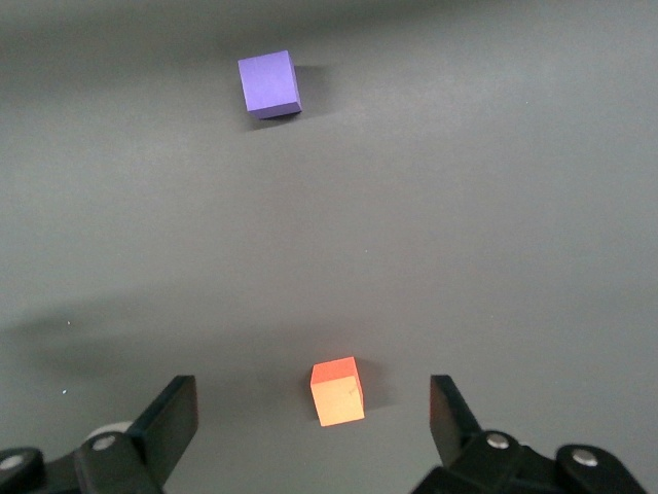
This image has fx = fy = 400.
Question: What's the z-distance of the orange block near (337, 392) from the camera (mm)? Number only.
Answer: 534

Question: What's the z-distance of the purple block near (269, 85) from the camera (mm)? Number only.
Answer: 476

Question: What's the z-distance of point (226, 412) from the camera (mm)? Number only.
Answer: 606

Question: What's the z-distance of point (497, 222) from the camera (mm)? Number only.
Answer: 547

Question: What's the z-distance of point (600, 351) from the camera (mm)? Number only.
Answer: 571

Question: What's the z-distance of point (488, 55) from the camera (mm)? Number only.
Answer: 514

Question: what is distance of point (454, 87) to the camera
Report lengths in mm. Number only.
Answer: 522

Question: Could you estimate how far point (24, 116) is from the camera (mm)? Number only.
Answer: 546

